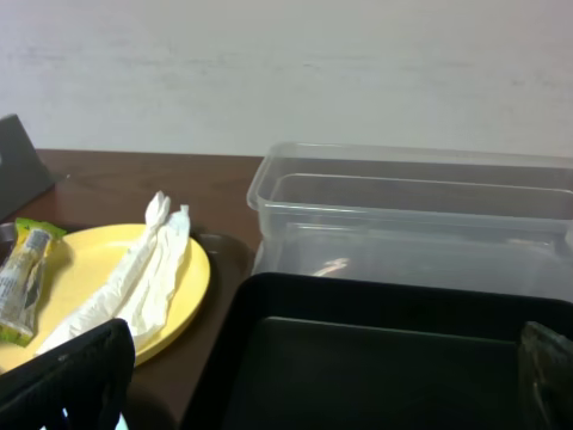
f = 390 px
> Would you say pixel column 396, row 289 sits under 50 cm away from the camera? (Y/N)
Y
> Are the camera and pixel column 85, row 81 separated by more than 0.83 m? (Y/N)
N
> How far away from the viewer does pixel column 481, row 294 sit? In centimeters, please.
28.7 cm
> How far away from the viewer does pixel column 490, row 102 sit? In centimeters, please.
55.1 cm
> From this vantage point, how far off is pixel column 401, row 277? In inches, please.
13.1 in
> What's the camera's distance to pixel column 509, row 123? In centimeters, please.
56.4 cm
